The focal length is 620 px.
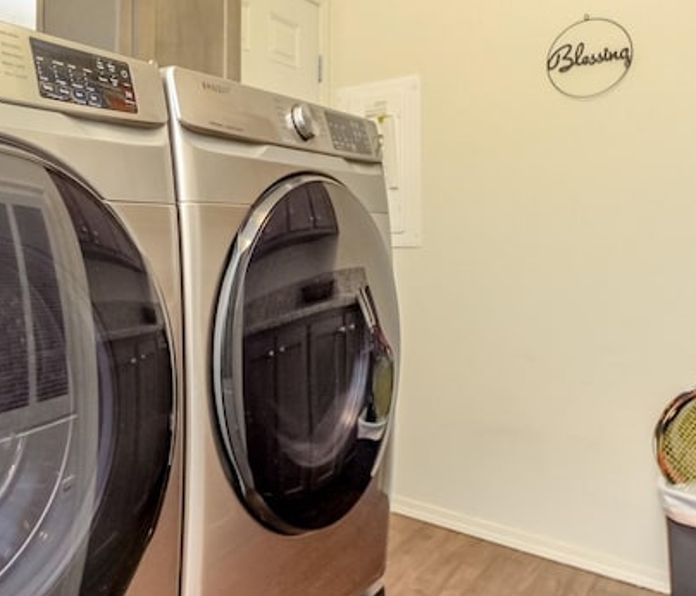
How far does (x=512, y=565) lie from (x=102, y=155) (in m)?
2.00

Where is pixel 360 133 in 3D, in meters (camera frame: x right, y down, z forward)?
(0.02, -0.33, 1.19)

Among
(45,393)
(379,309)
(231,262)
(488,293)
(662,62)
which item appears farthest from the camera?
(488,293)

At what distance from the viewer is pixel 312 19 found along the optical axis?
254 cm

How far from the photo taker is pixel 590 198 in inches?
82.2

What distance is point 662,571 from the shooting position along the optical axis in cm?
206

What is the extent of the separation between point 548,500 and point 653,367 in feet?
1.96

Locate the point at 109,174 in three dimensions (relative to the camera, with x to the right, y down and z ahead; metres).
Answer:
(-0.29, -0.15, 0.72)

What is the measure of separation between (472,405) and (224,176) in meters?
1.76

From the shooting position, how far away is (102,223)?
0.71 metres

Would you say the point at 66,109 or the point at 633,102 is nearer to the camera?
the point at 66,109

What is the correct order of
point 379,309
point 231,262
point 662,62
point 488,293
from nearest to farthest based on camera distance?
point 231,262
point 379,309
point 662,62
point 488,293

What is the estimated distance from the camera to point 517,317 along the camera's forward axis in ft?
7.42

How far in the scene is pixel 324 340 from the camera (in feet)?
3.42

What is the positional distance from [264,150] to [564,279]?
151 centimetres

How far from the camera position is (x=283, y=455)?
0.95 metres

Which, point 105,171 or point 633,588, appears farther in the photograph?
point 633,588

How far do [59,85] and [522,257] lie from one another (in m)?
1.82

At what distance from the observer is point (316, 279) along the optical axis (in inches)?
40.2

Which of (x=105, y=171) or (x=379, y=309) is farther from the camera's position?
(x=379, y=309)

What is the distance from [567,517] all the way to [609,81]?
1487 mm

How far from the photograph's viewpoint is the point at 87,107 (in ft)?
2.33

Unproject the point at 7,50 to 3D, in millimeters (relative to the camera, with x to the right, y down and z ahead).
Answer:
(-373, -271, 645)
